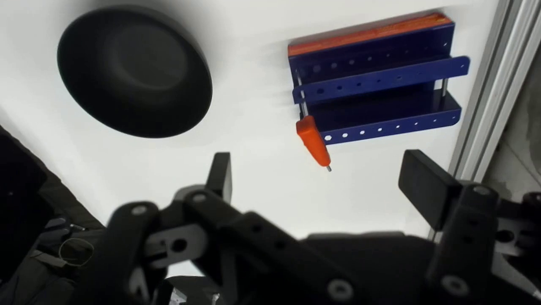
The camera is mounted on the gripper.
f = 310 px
depth of the surface at (450, 70)
12 inches.
Find a blue rack. Give the pixel, then the depth in inches. It may not be in the frame, in which case answer "unknown".
(389, 78), 13 inches
